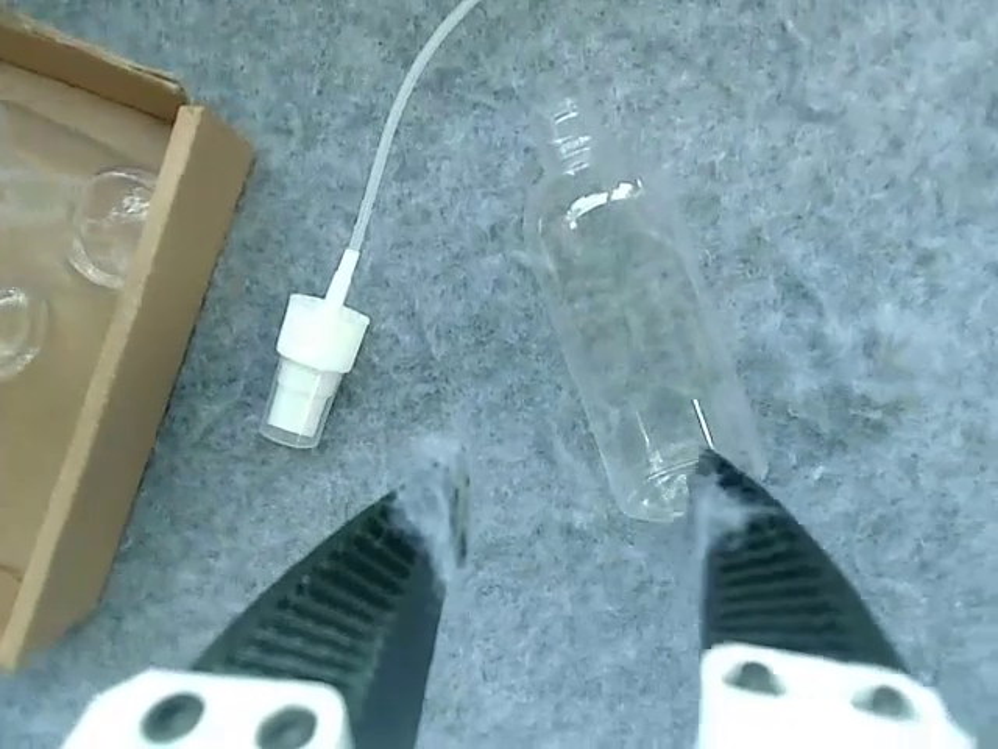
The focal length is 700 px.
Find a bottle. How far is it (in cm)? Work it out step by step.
Position in the image: (615, 266)
Opposite edges: (556, 330), (700, 279)
Size in the image = √((700 - 556)² + (330 - 279)²) = 153 px
Real size ≈ 4.5 cm
Depth = focal length × real size / size in the image = 700 × 4.5 / 153 = 20.6 cm
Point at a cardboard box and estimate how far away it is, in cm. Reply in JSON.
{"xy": [102, 100], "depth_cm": 20.9}
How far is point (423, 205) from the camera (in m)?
0.21
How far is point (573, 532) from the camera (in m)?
0.21
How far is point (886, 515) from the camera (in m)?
0.21
